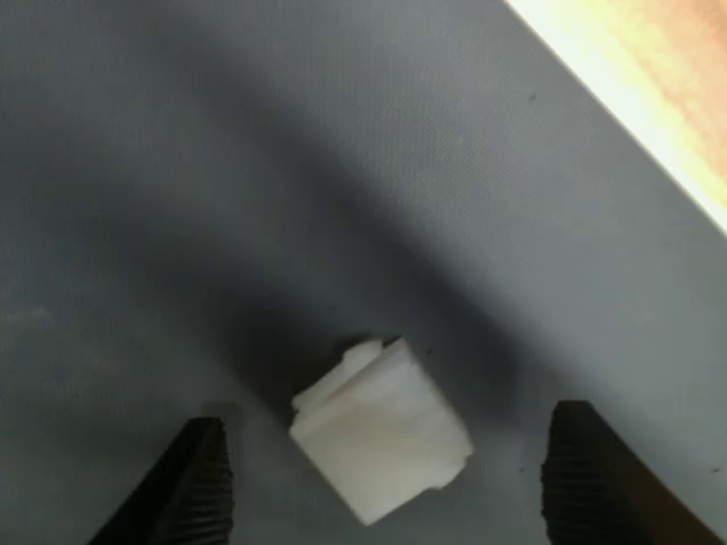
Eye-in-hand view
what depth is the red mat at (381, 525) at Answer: not in this picture
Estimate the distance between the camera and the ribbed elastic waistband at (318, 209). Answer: not visible
